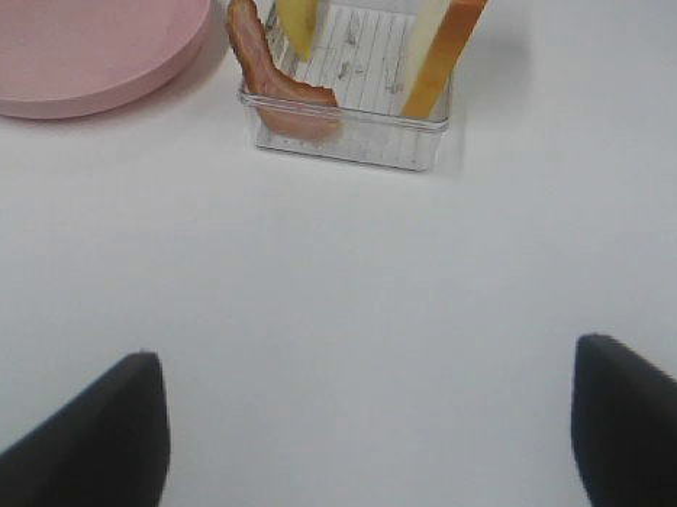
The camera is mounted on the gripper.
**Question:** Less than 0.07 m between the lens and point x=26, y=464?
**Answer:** no

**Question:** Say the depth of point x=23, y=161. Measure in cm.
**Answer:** ~46 cm

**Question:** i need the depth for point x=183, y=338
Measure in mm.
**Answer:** ~394 mm

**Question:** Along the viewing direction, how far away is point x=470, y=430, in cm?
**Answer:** ~37 cm

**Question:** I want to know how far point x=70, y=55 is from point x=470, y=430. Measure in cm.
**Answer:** ~38 cm

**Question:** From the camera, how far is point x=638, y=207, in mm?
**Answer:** ~459 mm

